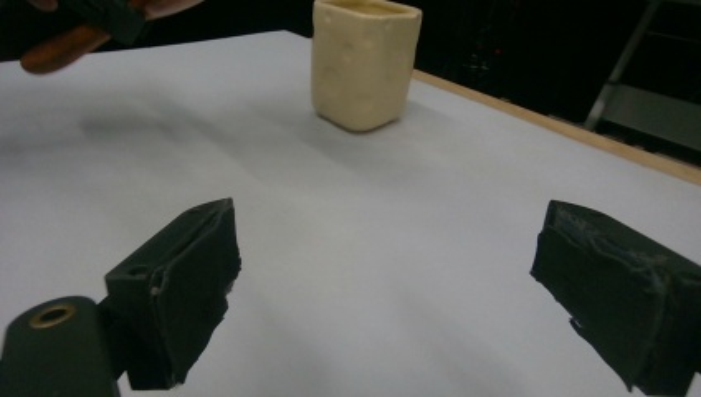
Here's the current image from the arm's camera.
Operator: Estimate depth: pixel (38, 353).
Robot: Somewhere near 0.052 m.
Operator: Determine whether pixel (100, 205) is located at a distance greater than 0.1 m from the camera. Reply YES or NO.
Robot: YES
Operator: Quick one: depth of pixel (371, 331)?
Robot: Its depth is about 0.190 m.
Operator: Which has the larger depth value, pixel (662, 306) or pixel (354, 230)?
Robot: Pixel (354, 230) is further away.
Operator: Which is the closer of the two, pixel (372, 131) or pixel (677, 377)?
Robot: Pixel (677, 377) is closer.
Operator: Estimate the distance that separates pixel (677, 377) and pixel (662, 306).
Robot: 0.014 m or so.
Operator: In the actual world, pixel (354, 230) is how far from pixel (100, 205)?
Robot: Looks like 0.178 m.
